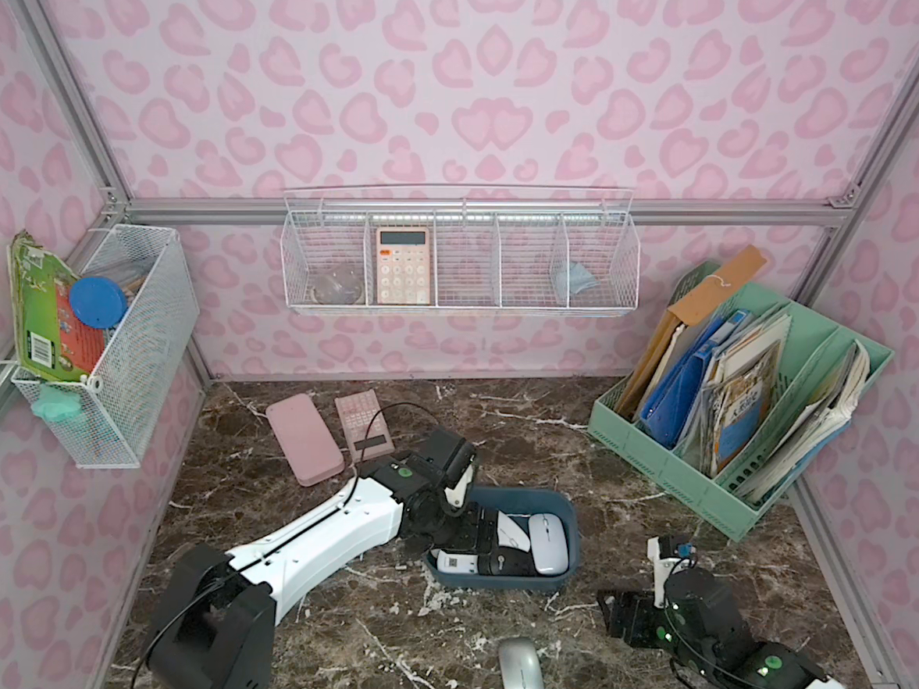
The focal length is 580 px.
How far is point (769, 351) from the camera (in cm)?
94.5
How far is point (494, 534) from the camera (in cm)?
77.5
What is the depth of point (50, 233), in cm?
81.8
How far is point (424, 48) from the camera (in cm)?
81.5
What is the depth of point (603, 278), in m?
1.035
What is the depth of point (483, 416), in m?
1.164
